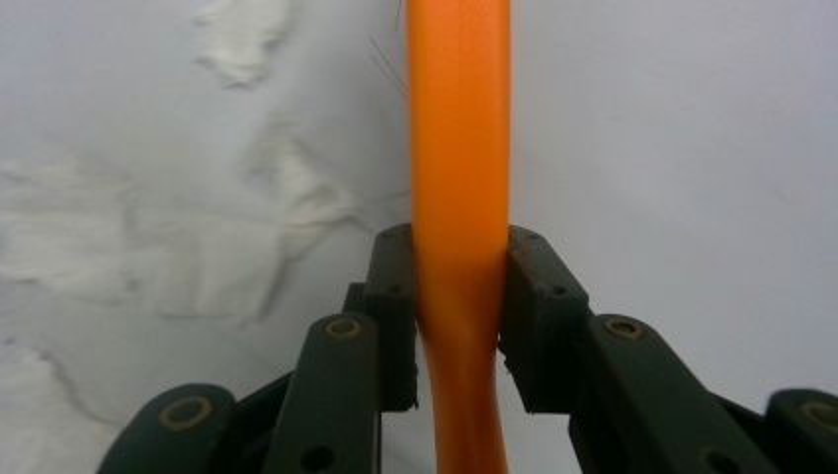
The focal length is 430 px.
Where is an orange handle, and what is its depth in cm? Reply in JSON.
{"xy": [457, 28], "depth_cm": 8.4}
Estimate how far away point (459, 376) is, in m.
0.096
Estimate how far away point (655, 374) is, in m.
0.060
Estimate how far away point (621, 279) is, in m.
0.171
